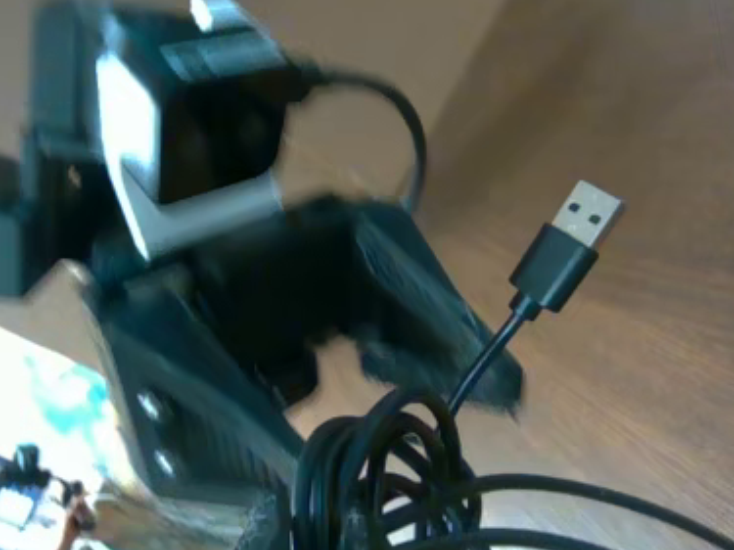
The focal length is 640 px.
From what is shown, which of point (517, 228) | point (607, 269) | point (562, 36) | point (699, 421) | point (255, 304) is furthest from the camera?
point (562, 36)

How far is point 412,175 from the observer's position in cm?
88.7

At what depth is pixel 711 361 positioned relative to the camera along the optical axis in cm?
31.9

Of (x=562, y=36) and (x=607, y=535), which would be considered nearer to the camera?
(x=607, y=535)

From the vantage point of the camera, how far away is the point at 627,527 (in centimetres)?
31.3

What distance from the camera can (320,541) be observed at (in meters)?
0.082

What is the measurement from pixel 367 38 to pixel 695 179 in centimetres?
58.3

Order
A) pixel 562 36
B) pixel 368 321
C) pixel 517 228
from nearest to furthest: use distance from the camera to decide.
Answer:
1. pixel 368 321
2. pixel 517 228
3. pixel 562 36

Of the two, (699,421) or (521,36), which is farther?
(521,36)

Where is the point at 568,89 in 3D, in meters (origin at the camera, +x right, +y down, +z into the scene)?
(0.183, -0.170, 0.599)

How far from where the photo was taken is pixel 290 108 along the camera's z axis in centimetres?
19.0

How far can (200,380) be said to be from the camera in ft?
0.514

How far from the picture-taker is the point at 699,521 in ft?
0.926

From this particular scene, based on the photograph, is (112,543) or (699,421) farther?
(112,543)

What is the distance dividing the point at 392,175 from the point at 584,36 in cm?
35.0

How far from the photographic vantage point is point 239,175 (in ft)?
0.643

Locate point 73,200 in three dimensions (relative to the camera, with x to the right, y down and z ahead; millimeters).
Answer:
(-124, -31, 261)

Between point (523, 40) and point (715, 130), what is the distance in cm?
40.6

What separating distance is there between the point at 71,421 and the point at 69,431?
0.039 m

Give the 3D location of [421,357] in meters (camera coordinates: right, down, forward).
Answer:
(0.017, 0.027, 0.208)

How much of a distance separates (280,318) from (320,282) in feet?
0.061

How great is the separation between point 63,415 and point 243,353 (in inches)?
100.11

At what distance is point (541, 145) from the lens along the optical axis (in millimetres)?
590
